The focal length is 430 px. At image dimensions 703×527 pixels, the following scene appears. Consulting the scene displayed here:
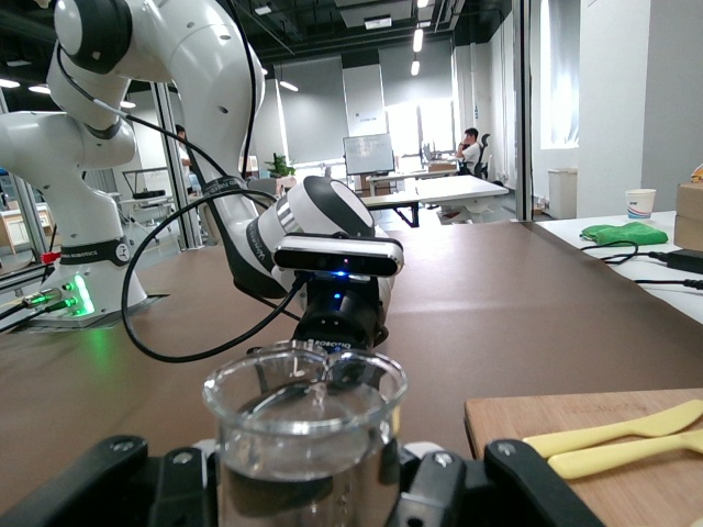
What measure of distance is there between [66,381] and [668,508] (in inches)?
26.64

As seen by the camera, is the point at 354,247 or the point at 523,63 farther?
the point at 523,63

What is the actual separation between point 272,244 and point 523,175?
1106 millimetres

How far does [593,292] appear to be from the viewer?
701 mm

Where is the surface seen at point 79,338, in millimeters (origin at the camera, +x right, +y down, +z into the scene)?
(-486, 130, 745)

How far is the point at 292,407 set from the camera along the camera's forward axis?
0.126 meters

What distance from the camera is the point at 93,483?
91 millimetres

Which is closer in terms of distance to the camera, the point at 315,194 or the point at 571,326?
the point at 315,194

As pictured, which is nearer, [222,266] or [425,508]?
[425,508]

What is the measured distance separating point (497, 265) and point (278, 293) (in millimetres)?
598

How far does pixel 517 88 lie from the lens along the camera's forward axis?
4.249ft

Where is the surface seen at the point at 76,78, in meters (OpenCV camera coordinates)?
(-0.406, -0.273, 0.614)

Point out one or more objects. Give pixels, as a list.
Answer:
- beaker (302, 429)

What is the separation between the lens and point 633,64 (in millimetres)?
2432

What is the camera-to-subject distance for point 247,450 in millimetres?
105

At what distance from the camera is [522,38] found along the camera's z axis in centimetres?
126.9

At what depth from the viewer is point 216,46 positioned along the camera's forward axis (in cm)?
47.6

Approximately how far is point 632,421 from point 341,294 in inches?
10.31
